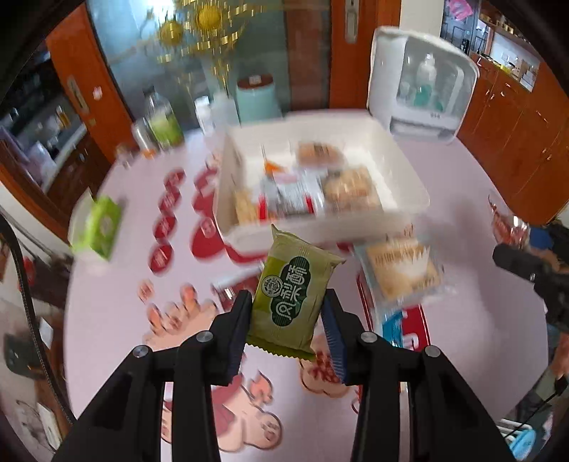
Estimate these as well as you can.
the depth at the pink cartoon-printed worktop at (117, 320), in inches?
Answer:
about 11.7 in
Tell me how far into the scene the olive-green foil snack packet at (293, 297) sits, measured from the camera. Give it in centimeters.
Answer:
about 11.1 cm
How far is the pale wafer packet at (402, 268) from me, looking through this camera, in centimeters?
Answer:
about 28.3 cm
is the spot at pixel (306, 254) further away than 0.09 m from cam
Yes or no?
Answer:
yes
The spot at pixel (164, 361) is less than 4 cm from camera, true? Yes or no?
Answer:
no
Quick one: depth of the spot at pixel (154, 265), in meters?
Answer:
about 0.346 m
